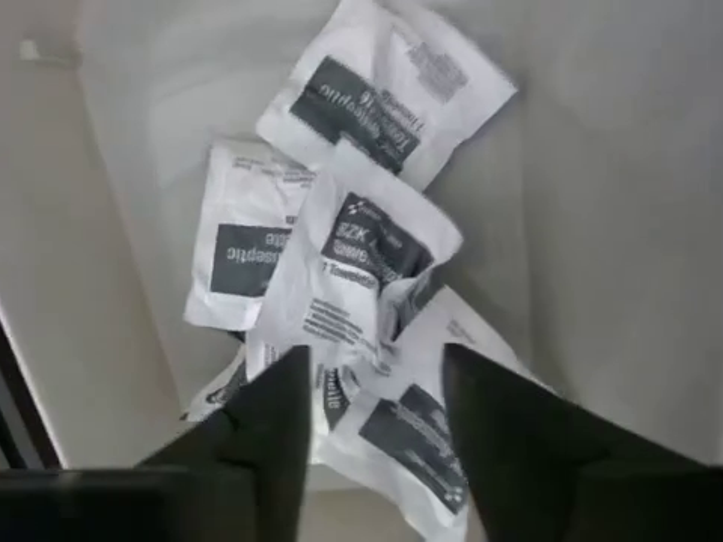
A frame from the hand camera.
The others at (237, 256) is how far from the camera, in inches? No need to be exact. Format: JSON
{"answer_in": 5}
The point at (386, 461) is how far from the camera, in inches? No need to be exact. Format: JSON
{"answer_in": 5}
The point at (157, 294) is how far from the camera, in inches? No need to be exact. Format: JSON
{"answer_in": 6}
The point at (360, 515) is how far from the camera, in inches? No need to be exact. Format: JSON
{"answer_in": 7}
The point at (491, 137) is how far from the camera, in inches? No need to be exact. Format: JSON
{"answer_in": 5}
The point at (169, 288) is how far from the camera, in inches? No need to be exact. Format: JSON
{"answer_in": 6}
